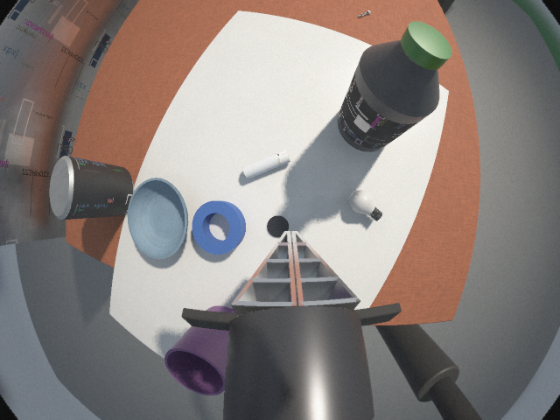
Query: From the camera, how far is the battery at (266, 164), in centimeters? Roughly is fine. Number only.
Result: 21
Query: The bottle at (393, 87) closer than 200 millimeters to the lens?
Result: Yes
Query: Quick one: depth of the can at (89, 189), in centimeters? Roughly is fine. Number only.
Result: 16
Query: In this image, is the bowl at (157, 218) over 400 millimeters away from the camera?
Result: No
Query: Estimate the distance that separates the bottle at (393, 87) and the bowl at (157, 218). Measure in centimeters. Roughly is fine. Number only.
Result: 28
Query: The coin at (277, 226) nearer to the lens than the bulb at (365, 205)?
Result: No
